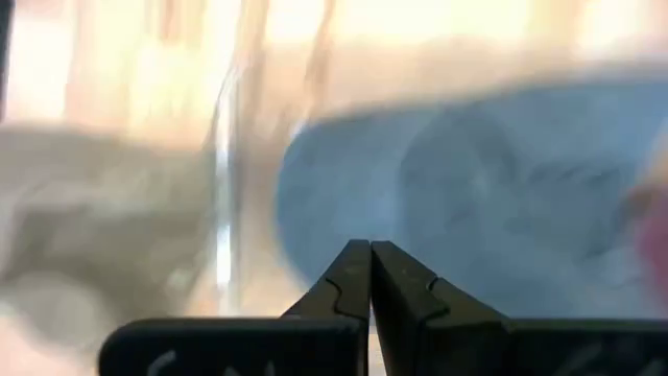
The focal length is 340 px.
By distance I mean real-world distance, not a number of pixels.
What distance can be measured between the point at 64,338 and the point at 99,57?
0.223 metres

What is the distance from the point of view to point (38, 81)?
244 millimetres

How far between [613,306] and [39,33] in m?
0.462

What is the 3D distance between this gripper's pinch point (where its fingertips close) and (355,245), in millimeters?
19

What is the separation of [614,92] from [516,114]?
0.246 ft

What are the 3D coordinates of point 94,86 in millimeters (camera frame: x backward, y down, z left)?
(-246, -76, 179)

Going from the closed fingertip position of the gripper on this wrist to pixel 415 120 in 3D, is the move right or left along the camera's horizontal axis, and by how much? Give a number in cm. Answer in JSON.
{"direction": "right", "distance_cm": 4.9}

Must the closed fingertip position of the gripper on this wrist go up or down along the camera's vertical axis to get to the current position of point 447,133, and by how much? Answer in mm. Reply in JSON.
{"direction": "up", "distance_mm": 60}

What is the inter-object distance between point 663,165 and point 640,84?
2.44 inches

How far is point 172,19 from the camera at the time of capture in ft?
0.797

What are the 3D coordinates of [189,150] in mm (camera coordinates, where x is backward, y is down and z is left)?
(-253, -29, 111)

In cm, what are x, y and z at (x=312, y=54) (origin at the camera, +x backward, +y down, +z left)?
(-24.7, -9.9, 1.7)

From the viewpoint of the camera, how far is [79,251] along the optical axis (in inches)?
10.22

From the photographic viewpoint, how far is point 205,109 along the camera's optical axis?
249 millimetres

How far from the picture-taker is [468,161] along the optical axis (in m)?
0.247

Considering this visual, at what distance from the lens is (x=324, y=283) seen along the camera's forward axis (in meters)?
0.069

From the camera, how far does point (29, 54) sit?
24.3 cm

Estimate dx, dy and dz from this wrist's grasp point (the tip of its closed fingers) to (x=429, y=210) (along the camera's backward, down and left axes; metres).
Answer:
(-0.139, -0.003, -0.059)

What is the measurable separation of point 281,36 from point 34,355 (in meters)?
0.320

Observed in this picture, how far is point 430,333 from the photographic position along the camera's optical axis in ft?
0.172

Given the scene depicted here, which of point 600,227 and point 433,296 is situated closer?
point 433,296

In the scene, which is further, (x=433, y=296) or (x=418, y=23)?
(x=418, y=23)

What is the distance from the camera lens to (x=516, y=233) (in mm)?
245

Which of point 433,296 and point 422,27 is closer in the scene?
point 433,296

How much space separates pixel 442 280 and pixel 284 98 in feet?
0.684
